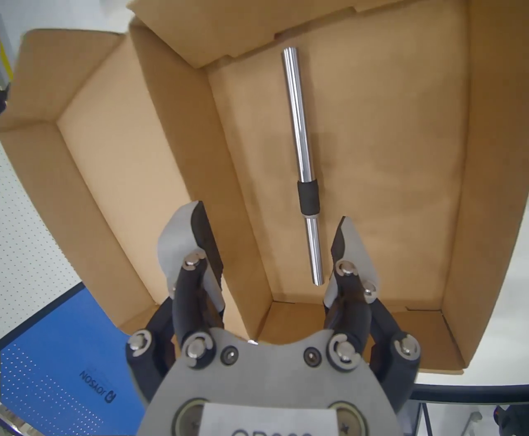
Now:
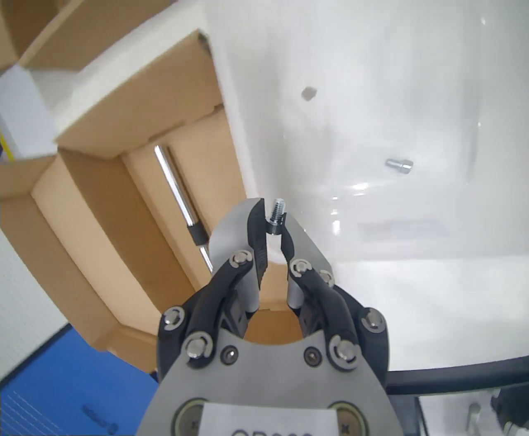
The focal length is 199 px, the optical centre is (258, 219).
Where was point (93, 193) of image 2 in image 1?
[169, 110]
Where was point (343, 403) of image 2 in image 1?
on the gripper
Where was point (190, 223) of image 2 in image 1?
[306, 177]
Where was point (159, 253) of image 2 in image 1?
[235, 219]
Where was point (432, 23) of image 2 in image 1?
out of view
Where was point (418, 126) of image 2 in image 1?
out of view
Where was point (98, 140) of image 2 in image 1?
[199, 17]
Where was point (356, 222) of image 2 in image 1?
out of view
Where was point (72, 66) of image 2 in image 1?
out of view
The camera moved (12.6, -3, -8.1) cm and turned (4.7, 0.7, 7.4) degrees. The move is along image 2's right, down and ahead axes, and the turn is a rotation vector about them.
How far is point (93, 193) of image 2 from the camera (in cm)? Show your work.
Match in image 1: (169, 110)
Lens distortion: too large to triangulate
Depth by eye ≈ 24.0 cm
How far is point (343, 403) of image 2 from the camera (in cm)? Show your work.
Match in image 1: it moves with the camera, so can't triangulate
Depth by eye ≈ 4.9 cm
